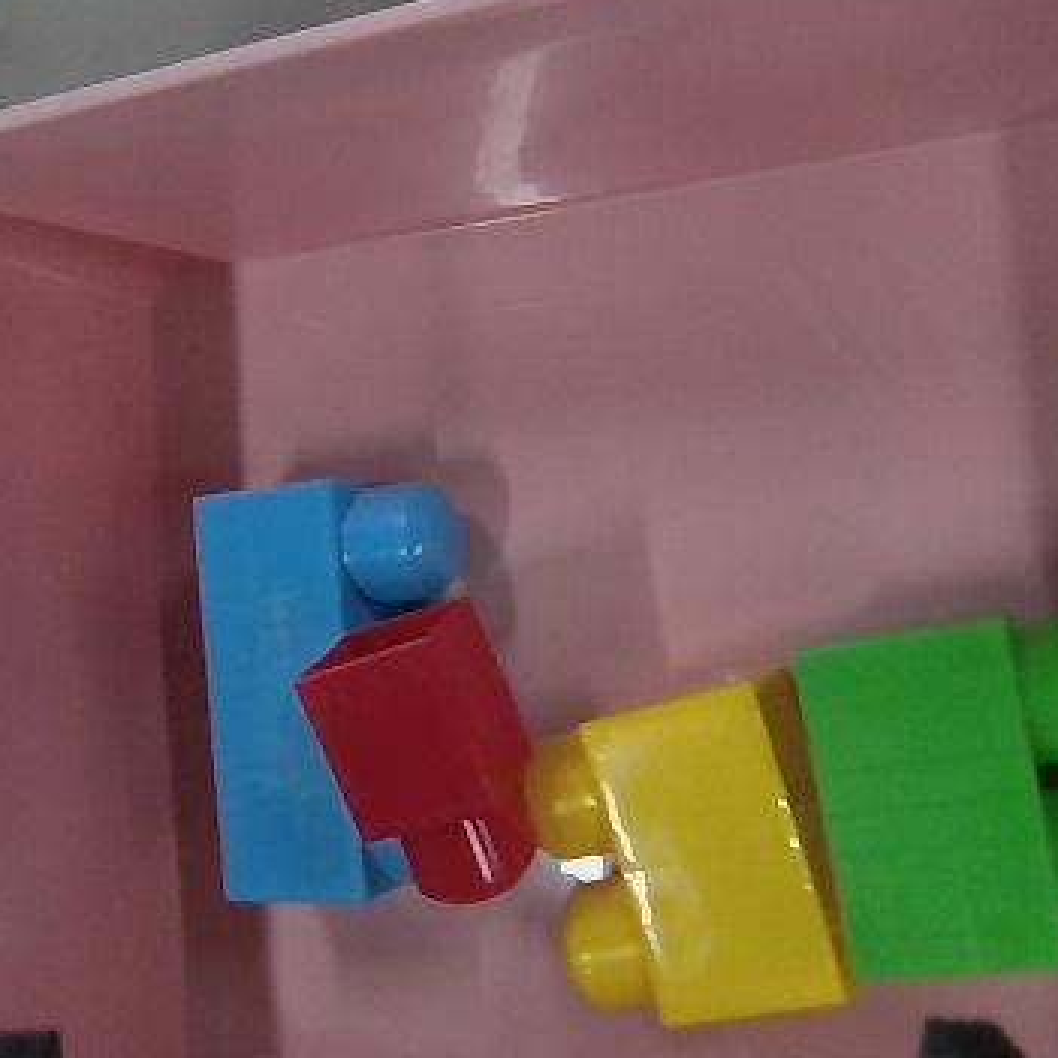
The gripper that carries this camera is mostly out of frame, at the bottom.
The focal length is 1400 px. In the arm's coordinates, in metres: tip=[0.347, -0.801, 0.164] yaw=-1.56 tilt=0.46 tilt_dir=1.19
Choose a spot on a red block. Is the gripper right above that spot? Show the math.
Red block: at (411, 703)
Where the gripper would land: (711, 876)
Offset right in the picture ≈ -0.056 m
Offset up in the picture ≈ 0.035 m
Picture right, in the arm's axes = (cos(yaw), sin(yaw)) = (cos(-1.56), sin(-1.56)) = (0.011, -1.000)
Picture up, in the arm's axes = (-sin(yaw), cos(yaw)) = (1.000, 0.011)
Move = offset right · picture right + offset up · picture up = -0.056 · (0.011, -1.000) + 0.035 · (1.000, 0.011) = (0.034, 0.056) m
Goal = tip + move = (0.347, -0.801) + (0.034, 0.056) = (0.381, -0.745) m
Distance to move = √(0.034² + 0.056²) = 0.066 m
Lined up (within 0.02 m)? 0.066 ≥ 0.02, so no
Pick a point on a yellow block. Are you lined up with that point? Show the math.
Yellow block: at (712, 926)
Where the gripper would land: (711, 876)
Offset right in the picture ≈ 0.000 m
Offset up in the picture ≈ -0.009 m
Picture right, in the arm's axes = (cos(yaw), sin(yaw)) = (cos(-1.56), sin(-1.56)) = (0.011, -1.000)
Picture up, in the arm's axes = (-sin(yaw), cos(yaw)) = (1.000, 0.011)
Move = offset right · picture right + offset up · picture up = 0.000 · (0.011, -1.000) + (-0.009) · (1.000, 0.011) = (-0.009, 0.000) m
Goal = tip + move = (0.347, -0.801) + (-0.009, 0.000) = (0.338, -0.801) m
Distance to move = √((-0.009)² + 0.000²) = 0.009 m
Lined up (within 0.02 m)? 0.009 < 0.02, so yes
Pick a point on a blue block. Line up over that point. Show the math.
Blue block: at (296, 559)
Where the gripper would land: (711, 876)
Offset right in the picture ≈ -0.090 m
Offset up in the picture ≈ 0.066 m
Picture right, in the arm's axes = (cos(yaw), sin(yaw)) = (cos(-1.56), sin(-1.56)) = (0.011, -1.000)
Picture up, in the arm's axes = (-sin(yaw), cos(yaw)) = (1.000, 0.011)
Move = offset right · picture right + offset up · picture up = -0.090 · (0.011, -1.000) + 0.066 · (1.000, 0.011) = (0.065, 0.091) m
Goal = tip + move = (0.347, -0.801) + (0.065, 0.091) = (0.412, -0.710) m
Distance to move = √(0.065² + 0.091²) = 0.112 m
Lined up before moving (within 0.02 m)? 0.112 ≥ 0.02, so no
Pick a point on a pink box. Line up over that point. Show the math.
Pink box: at (833, 266)
Where the gripper would land: (711, 876)
Offset right in the picture ≈ 0.024 m
Offset up in the picture ≈ 0.124 m
Picture right, in the arm's axes = (cos(yaw), sin(yaw)) = (cos(-1.56), sin(-1.56)) = (0.011, -1.000)
Picture up, in the arm's axes = (-sin(yaw), cos(yaw)) = (1.000, 0.011)
Move = offset right · picture right + offset up · picture up = 0.024 · (0.011, -1.000) + 0.124 · (1.000, 0.011) = (0.124, -0.023) m
Goal = tip + move = (0.347, -0.801) + (0.124, -0.023) = (0.471, -0.824) m
Distance to move = √(0.124² + (-0.023)²) = 0.126 m
Lined up before moving (within 0.02 m)? 0.126 ≥ 0.02, so no
